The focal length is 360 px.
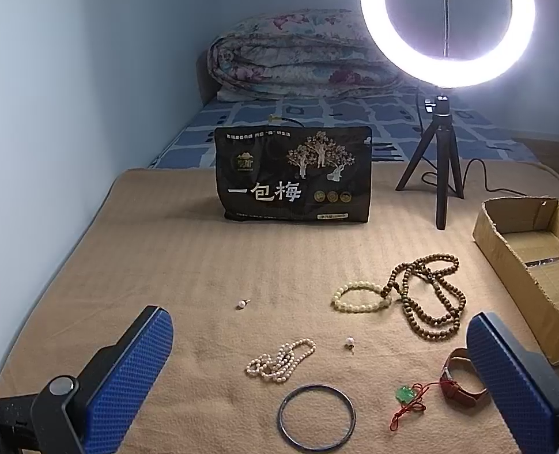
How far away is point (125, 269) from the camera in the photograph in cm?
47.0

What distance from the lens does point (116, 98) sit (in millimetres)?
650

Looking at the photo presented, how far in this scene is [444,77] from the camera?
0.440 metres

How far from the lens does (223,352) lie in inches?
13.97

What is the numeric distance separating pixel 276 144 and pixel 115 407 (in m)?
0.463

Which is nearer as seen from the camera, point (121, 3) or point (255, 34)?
point (121, 3)

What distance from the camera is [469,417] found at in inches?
10.20

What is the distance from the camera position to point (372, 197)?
1.963ft

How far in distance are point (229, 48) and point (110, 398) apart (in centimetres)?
121.5

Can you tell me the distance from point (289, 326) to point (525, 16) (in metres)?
0.524

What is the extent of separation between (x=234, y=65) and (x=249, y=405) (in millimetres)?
1109

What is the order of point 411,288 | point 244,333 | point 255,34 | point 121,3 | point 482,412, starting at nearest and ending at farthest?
point 482,412 → point 244,333 → point 411,288 → point 121,3 → point 255,34

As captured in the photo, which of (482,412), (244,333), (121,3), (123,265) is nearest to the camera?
(482,412)

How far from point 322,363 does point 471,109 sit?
3.792ft

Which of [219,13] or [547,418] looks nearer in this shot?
[547,418]

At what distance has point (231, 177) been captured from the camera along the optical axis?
0.531 m

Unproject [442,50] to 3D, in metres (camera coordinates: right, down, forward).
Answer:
(0.228, -0.251, 0.421)

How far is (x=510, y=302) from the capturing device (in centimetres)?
36.5

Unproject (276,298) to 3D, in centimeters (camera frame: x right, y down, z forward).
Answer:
(-0.4, 8.5, 41.8)

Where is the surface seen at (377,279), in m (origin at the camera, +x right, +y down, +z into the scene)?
(0.122, 0.066, 0.431)

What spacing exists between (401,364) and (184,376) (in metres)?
0.220

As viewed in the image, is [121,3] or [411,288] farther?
[121,3]

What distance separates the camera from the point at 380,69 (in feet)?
3.762
